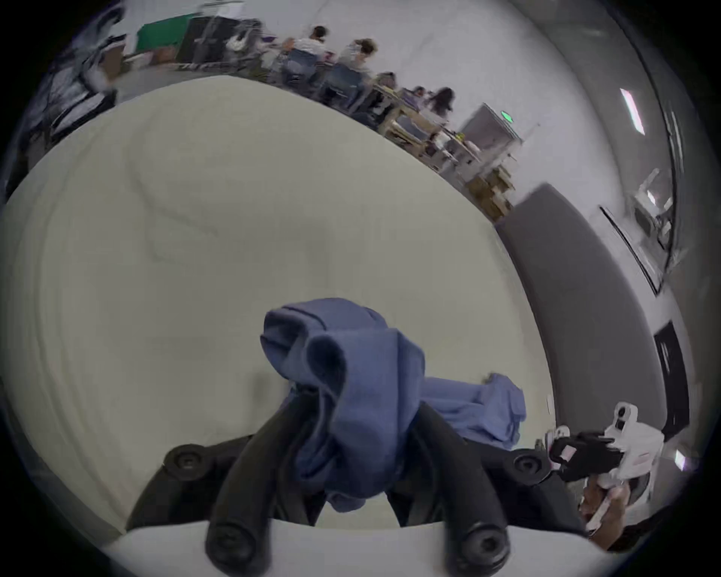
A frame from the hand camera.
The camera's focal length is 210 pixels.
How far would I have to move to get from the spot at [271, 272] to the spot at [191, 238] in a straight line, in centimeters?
12 cm.

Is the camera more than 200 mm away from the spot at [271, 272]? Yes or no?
Yes.

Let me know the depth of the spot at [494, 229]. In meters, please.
1.21 m.

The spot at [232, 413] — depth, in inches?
6 in.

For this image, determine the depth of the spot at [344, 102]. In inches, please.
85 in.

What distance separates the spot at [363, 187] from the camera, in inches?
20 in.

